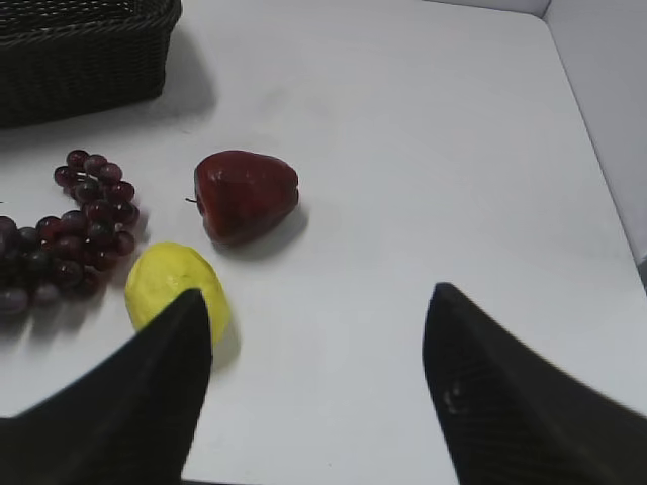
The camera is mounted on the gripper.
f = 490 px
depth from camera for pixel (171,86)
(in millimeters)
505 millimeters
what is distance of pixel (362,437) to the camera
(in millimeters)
319 millimeters
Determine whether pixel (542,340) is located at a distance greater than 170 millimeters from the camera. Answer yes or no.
yes
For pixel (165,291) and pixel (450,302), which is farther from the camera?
pixel (165,291)
